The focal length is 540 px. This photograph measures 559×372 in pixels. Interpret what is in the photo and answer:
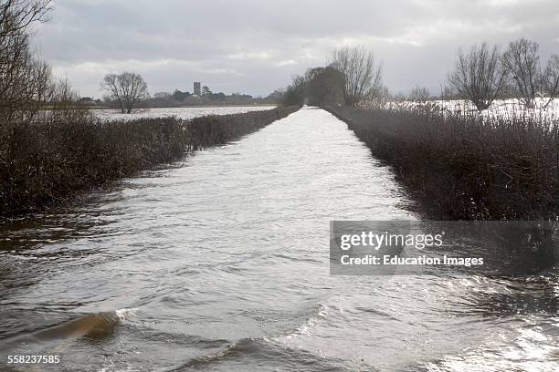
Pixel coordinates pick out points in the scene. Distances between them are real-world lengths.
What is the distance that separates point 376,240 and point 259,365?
4.55m

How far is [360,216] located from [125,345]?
6.26 m

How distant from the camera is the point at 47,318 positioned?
5488mm

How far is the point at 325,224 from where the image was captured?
31.9 feet

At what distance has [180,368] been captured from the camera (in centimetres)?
441

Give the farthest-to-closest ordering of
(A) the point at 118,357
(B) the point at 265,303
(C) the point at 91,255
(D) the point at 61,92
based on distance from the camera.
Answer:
(D) the point at 61,92 > (C) the point at 91,255 > (B) the point at 265,303 > (A) the point at 118,357

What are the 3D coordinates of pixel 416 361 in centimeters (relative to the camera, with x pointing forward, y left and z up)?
(452, -115, -147)

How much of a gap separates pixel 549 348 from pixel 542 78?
54.2ft

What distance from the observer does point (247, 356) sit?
4.67 meters

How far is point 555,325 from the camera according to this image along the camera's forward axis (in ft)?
17.1

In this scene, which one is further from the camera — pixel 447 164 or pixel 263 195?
pixel 263 195

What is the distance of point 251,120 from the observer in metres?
46.0

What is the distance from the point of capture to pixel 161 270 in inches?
283

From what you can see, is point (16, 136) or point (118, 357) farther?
point (16, 136)

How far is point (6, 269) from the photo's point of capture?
719cm

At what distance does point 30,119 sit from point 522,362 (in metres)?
12.8

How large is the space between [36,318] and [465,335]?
4234mm

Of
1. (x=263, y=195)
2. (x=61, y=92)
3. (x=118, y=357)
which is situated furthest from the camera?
(x=61, y=92)

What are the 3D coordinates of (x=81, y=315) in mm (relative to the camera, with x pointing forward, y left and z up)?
(5555, 2040, -1333)

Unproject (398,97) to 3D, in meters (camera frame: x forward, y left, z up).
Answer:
(26.95, -5.97, 4.46)

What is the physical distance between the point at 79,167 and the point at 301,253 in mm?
8063

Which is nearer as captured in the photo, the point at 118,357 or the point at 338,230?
the point at 118,357

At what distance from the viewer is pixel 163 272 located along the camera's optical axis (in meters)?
7.11
